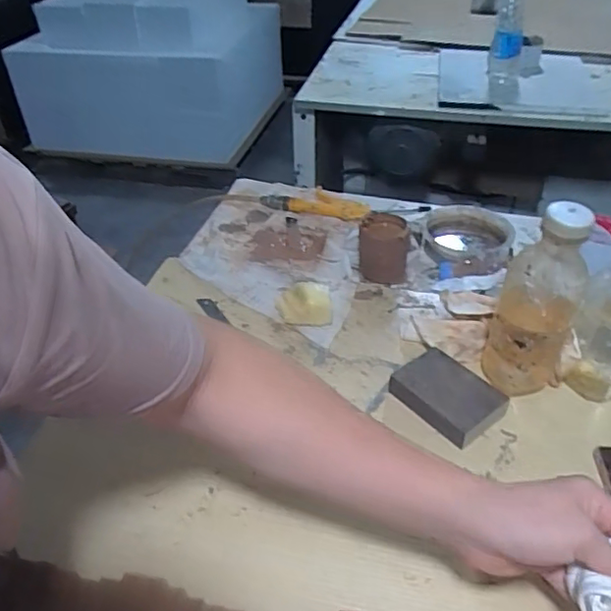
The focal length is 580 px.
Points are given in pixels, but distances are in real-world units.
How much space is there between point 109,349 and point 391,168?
1.288 metres

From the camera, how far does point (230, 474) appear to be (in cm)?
54.9

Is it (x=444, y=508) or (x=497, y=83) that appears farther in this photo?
(x=497, y=83)

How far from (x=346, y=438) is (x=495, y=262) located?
42.7cm

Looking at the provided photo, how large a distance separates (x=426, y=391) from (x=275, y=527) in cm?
20.1

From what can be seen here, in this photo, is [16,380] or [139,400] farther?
[139,400]

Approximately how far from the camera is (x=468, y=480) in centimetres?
38.2

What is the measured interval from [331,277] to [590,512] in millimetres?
461

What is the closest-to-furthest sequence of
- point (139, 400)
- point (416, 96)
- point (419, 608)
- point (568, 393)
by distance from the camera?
1. point (139, 400)
2. point (419, 608)
3. point (568, 393)
4. point (416, 96)

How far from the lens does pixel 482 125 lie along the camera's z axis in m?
1.259

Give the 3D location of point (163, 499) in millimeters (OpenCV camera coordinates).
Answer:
(-129, 176, 527)

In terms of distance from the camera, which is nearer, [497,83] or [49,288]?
[49,288]

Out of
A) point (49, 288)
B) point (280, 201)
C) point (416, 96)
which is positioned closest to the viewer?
point (49, 288)

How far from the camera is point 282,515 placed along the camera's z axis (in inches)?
20.25

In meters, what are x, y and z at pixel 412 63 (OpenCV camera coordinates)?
(0.285, -0.648, 1.552)

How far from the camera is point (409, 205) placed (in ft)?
3.181

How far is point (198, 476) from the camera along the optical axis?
54.7cm

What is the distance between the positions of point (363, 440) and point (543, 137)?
1.082 meters

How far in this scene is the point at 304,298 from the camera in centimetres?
68.7

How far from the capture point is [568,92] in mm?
1340

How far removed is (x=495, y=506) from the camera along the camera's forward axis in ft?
1.221

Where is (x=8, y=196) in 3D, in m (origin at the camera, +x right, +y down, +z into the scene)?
(-0.122, -0.045, 0.238)

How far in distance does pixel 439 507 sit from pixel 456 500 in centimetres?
1.2
